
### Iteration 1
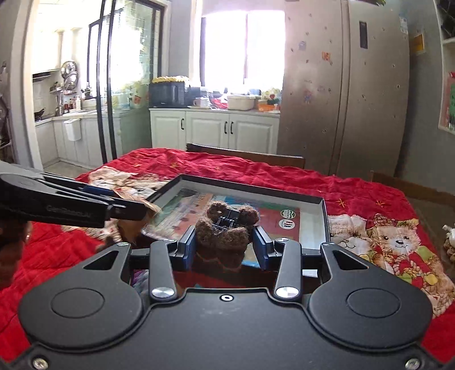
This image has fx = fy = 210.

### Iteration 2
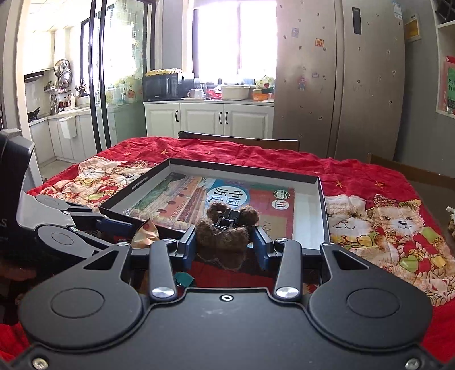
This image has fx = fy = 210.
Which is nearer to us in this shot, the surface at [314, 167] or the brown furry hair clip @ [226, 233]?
brown furry hair clip @ [226, 233]
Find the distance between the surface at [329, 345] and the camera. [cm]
3.3
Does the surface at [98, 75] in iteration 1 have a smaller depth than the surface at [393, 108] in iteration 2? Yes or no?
no
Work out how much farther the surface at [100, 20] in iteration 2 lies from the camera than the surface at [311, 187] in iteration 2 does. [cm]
85.2
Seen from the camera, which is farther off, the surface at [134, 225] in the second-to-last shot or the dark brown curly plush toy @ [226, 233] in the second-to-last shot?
surface at [134, 225] in the second-to-last shot
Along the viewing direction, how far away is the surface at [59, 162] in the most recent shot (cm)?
269.7
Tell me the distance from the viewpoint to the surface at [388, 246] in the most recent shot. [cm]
24.2
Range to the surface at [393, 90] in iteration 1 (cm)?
97.7
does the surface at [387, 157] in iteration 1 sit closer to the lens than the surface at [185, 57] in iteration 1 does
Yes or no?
yes
